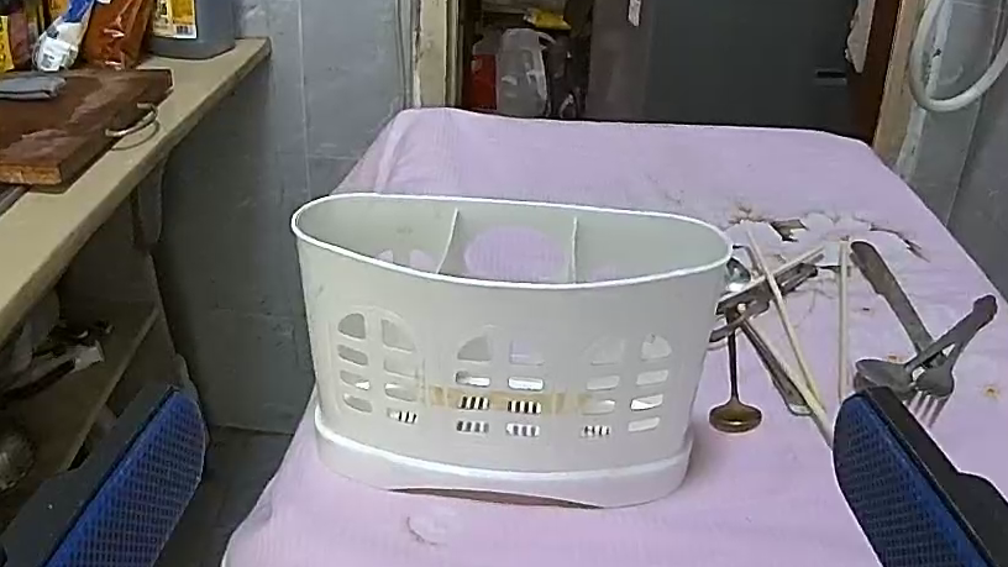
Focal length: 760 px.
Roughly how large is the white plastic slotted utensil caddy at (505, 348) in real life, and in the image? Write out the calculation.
Physical size ≈ 17.5 cm
Endpoints: (309, 331), (702, 366)
Size in pixels = √((702 − 309)² + (366 − 331)²) = 395 px
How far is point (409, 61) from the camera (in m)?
1.03
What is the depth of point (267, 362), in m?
1.24
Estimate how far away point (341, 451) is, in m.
0.34
